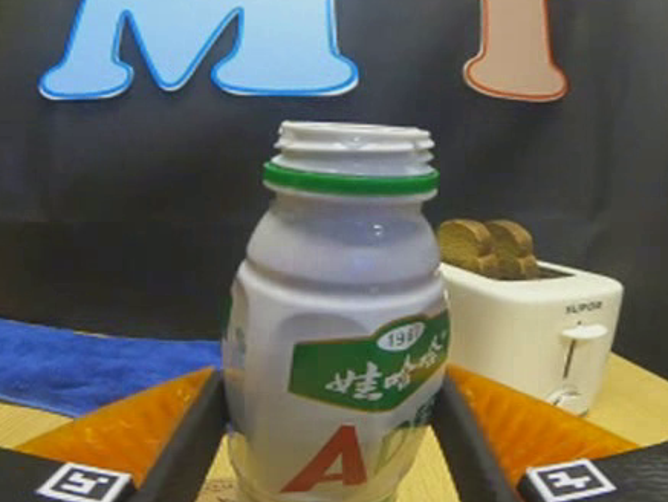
If I'm looking through this camera, how far away is the surface at (48, 100)? about 43.0cm
For this image, determine the depth of the surface at (81, 227). about 46.8cm
What distance is the surface at (295, 257) from the camera at? about 10.4cm
Quick one: depth of the surface at (405, 231)? about 10.8cm
What's the camera's distance to the surface at (454, 84)? about 47.8cm
The surface at (48, 100) is how far from the surface at (246, 438)? about 50.1cm
